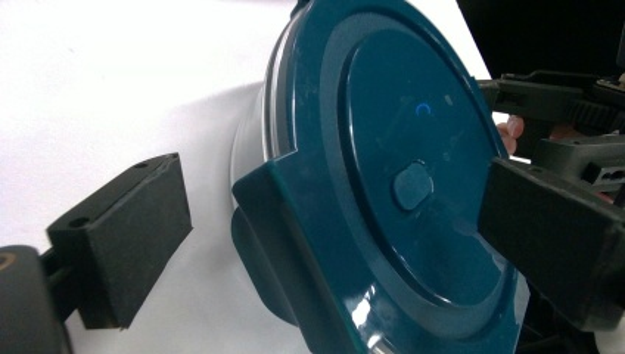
Calculate the distance from the side latch at (276,238) to the spot at pixel (605,151).

13.6 cm.

Identify the one closer to the camera: the side latch at (276,238) or the spot at pixel (190,44).

The side latch at (276,238).

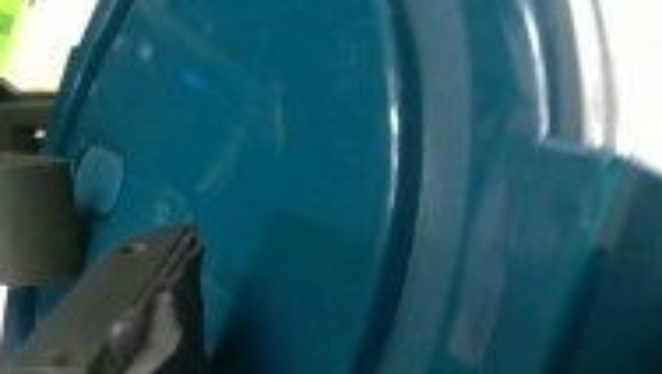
Calculate the distance from the spot at pixel (294,326) to the lid at (301,206).

1.4 cm.

Identify the one closer to the camera: the spot at pixel (72,195) or the spot at pixel (269,79).

The spot at pixel (269,79).

